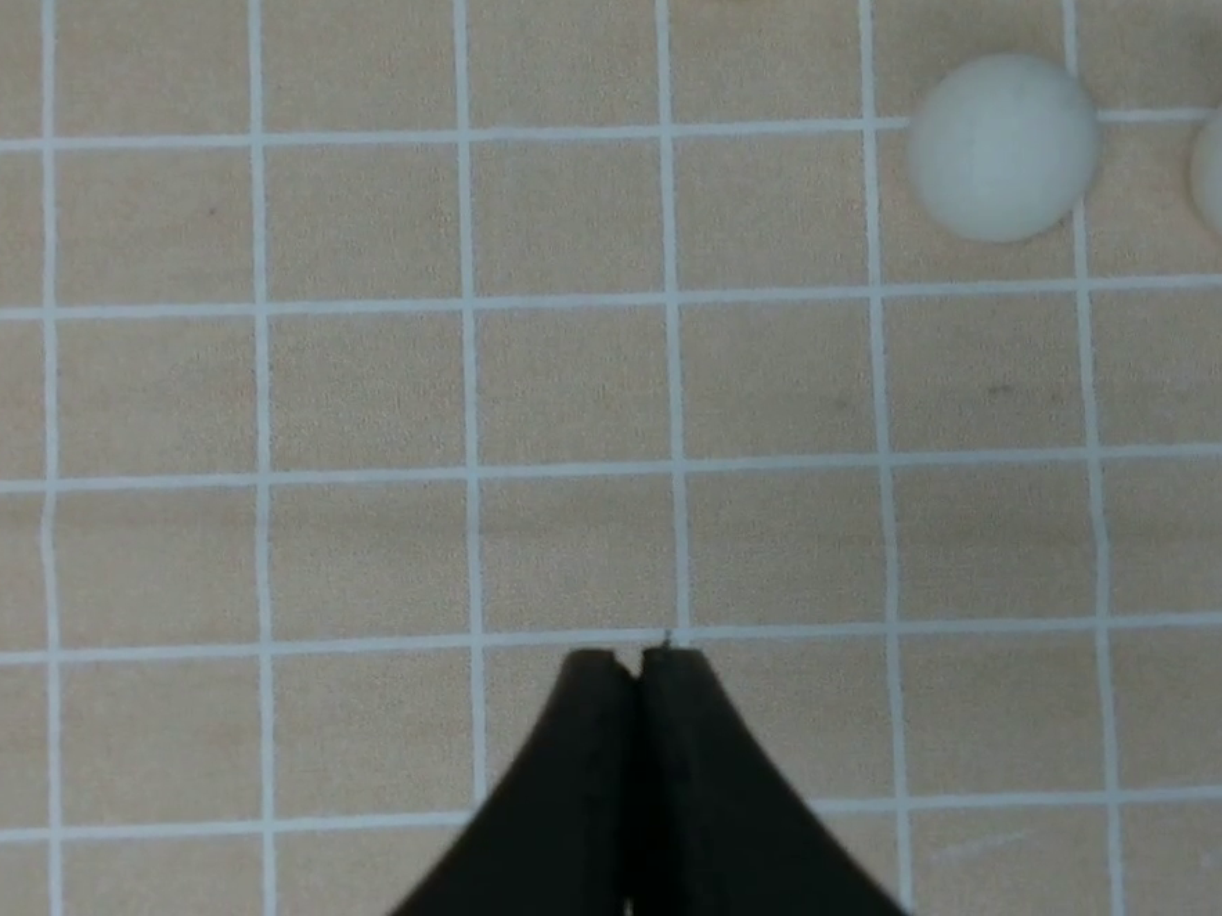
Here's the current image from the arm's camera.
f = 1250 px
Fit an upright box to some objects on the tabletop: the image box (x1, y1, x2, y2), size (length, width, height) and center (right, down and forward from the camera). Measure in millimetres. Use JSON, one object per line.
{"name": "white ball", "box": [908, 54, 1102, 244], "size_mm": [37, 36, 36], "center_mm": [82, -64, 273]}

